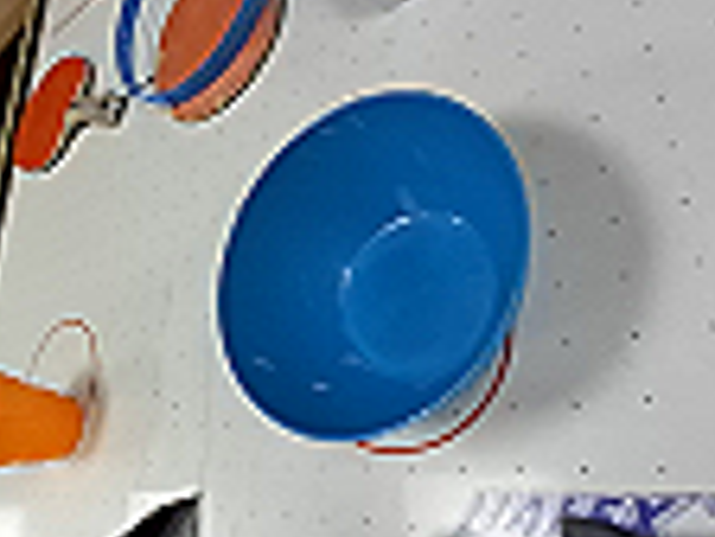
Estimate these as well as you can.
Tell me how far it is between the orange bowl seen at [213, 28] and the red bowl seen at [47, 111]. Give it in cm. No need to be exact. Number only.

32

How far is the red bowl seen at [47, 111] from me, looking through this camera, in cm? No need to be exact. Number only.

69

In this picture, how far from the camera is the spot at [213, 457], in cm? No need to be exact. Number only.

36

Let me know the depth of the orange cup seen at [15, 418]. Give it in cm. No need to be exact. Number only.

42

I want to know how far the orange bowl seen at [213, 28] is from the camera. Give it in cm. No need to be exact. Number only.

50

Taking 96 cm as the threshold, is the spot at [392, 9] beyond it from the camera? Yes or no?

no

